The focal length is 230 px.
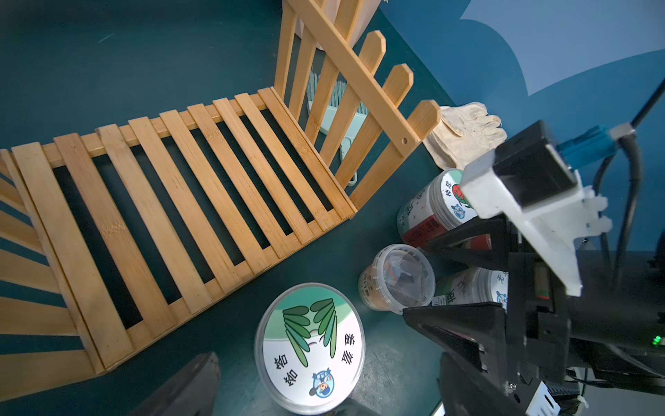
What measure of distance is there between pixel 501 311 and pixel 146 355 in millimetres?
285

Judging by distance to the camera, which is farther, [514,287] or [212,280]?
[212,280]

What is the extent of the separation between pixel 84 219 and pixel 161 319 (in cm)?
12.1

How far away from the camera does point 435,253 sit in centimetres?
25.7

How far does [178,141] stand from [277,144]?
10.9 cm

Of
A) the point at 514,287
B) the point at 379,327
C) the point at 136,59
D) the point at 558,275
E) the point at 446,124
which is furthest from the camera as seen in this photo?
the point at 446,124

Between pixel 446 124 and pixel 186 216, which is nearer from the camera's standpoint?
pixel 186 216

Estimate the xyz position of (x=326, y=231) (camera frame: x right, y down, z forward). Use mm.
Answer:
(-2, 7, 290)

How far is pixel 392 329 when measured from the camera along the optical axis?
0.280 meters

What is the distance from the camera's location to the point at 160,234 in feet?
0.722

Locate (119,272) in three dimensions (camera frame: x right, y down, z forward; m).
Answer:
(-0.191, 0.039, 0.213)

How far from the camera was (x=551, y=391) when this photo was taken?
0.320 m

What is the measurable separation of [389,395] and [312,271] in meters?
0.149

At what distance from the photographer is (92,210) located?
0.696ft

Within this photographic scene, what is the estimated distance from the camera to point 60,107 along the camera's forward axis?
24.9 cm

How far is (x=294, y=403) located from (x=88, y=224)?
0.240 m

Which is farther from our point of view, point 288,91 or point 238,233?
point 288,91

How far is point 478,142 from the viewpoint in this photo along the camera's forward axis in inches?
18.11

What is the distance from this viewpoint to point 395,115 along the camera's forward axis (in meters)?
0.196

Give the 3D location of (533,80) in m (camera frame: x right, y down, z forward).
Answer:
(0.387, -0.257, 0.439)

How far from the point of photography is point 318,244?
0.288 meters

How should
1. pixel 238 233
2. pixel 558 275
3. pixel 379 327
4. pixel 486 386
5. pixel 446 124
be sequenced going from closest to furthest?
pixel 486 386, pixel 558 275, pixel 238 233, pixel 379 327, pixel 446 124

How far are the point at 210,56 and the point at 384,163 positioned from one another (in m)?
0.303
